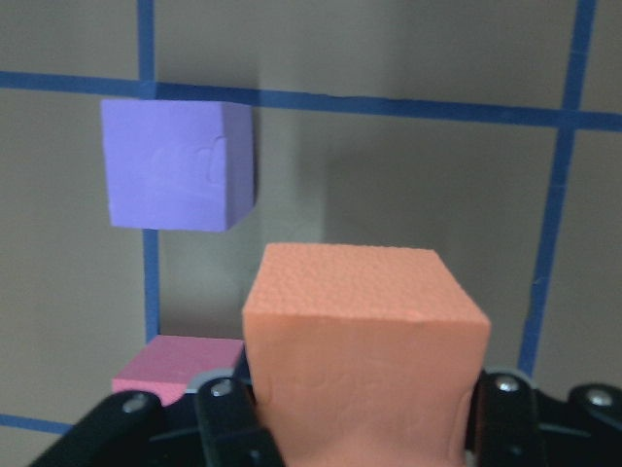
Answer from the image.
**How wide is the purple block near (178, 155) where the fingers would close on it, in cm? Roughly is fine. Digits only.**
8

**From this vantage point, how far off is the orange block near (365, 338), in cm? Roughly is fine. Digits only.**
10

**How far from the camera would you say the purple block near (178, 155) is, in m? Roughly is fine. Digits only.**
0.22

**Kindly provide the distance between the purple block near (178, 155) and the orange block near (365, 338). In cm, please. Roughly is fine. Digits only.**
15

